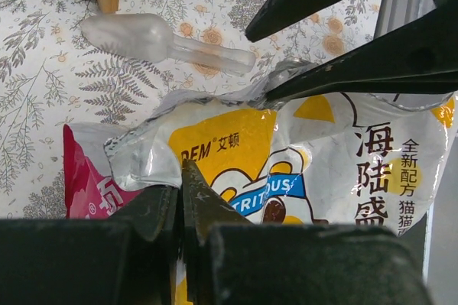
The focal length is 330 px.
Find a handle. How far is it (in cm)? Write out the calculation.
Location: (190, 50)
Edge pixels: (172, 45), (253, 65)
Size in pixels = √((253 - 172)² + (65 - 45)²) = 83 px
Actual size ≈ 12.0 cm
Depth = focal length · actual size / size in pixels = 330 · 12.0 / 83 = 47.7 cm
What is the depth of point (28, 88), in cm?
38.5
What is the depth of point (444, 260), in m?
0.44
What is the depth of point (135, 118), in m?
0.40
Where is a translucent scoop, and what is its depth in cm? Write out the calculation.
Location: (135, 37)
Edge pixels: (81, 23), (255, 59)
Size in pixels = √((255 - 81)² + (59 - 23)²) = 178 px
Actual size ≈ 24.1 cm
Depth = focal length · actual size / size in pixels = 330 · 24.1 / 178 = 44.7 cm
